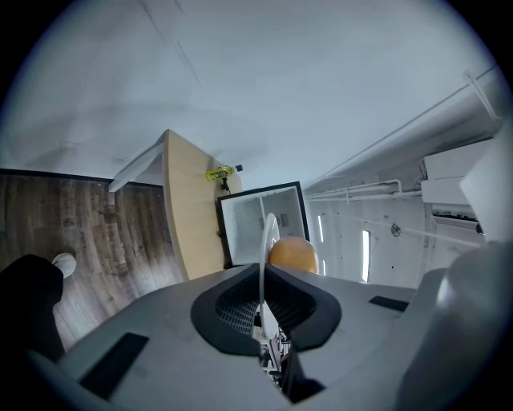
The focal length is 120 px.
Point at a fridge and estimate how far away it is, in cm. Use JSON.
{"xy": [240, 225], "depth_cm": 79.3}
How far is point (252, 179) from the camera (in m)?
1.498
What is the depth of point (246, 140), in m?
0.599
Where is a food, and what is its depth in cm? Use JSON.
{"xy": [292, 254], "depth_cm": 11.2}
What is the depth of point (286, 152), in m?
0.853
